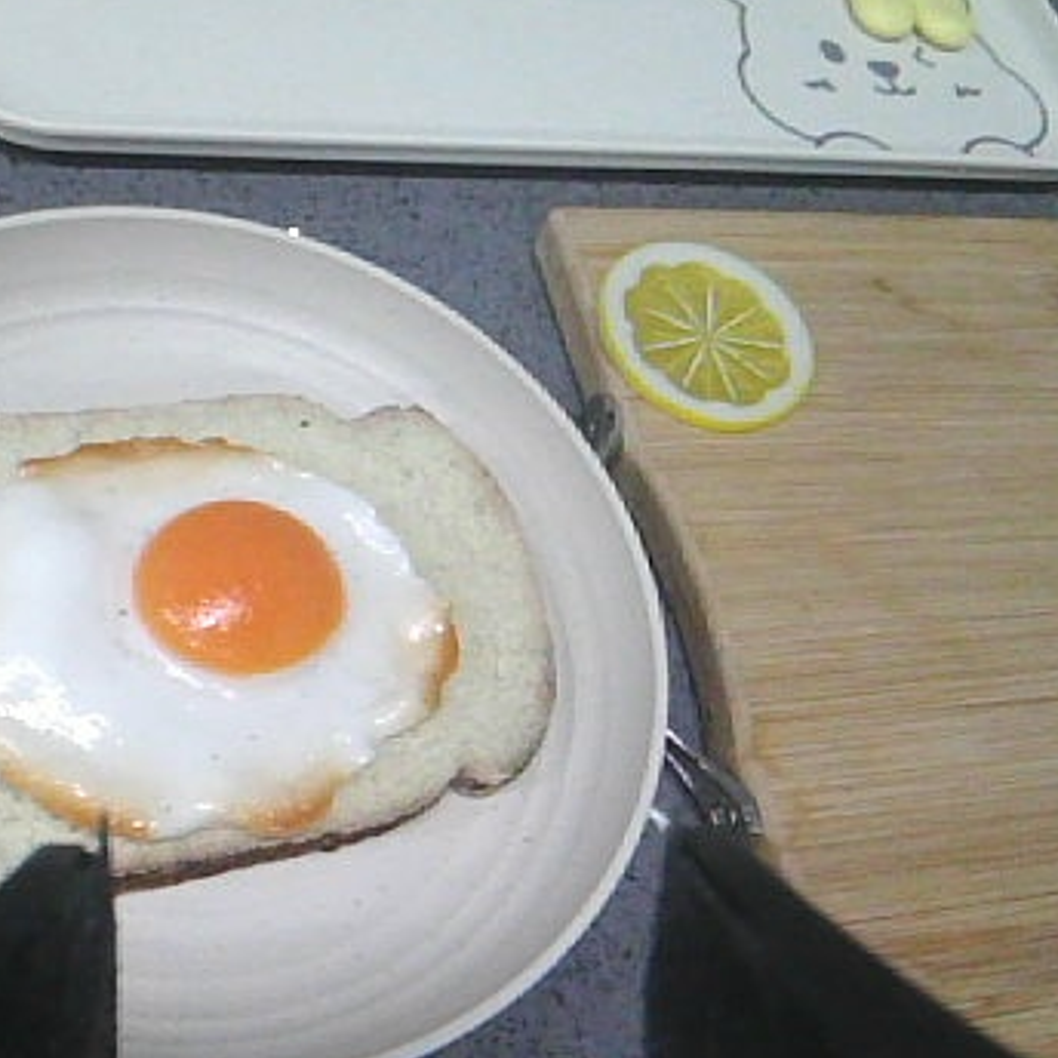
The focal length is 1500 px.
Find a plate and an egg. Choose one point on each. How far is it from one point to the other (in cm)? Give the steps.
Plate: at (296, 973), depth ≈ 28.6 cm
Egg: at (179, 635), depth ≈ 29.2 cm
Offset across the image ≈ 6.8 cm
Depth offset = 29.2 - 28.6 = 0.6 cm
Total distance = √(offset across the image² + depth offset²) = √(6.8² + 0.6²) = 6.8 cm
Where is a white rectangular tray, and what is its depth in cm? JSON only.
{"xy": [364, 35], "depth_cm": 43.3}
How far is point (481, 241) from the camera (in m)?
0.407
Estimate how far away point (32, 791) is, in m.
0.274
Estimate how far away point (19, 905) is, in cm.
10.0
